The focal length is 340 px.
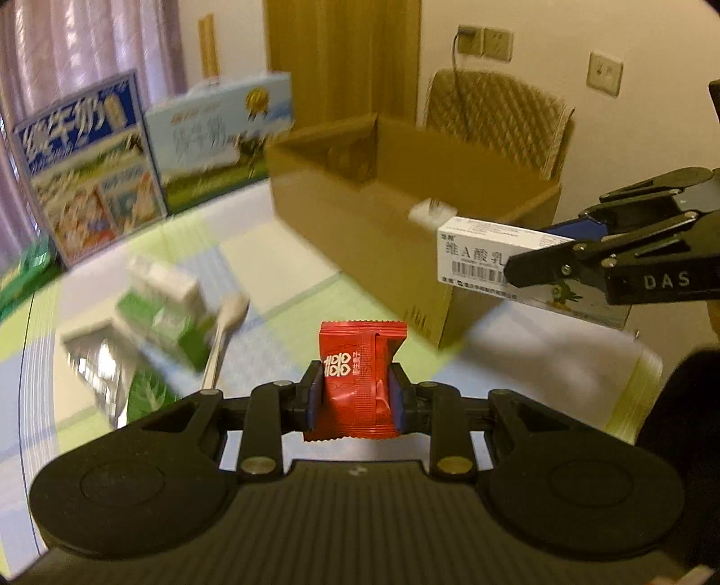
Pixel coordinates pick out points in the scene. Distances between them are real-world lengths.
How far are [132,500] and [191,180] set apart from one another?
0.584 metres

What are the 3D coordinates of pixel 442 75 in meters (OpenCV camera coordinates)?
(0.233, -0.591, 0.777)

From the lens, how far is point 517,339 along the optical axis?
331 millimetres

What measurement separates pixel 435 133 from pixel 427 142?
24 millimetres

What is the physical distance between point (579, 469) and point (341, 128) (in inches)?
20.72

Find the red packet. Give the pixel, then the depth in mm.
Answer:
(357, 378), 142 mm

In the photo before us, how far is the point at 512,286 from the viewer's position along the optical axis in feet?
0.587

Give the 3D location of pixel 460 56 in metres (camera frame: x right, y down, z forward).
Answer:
(0.288, -0.651, 0.750)

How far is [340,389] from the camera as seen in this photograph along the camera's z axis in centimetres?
13.9

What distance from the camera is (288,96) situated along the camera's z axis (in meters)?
0.541

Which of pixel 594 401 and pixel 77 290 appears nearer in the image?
pixel 594 401

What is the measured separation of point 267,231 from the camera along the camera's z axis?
0.489 metres

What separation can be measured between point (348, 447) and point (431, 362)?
0.385ft

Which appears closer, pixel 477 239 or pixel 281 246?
pixel 477 239

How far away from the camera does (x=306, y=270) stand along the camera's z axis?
422 millimetres

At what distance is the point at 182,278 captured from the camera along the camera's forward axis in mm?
305

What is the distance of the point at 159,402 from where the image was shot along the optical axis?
0.833 feet

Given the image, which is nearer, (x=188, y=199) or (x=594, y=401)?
(x=594, y=401)
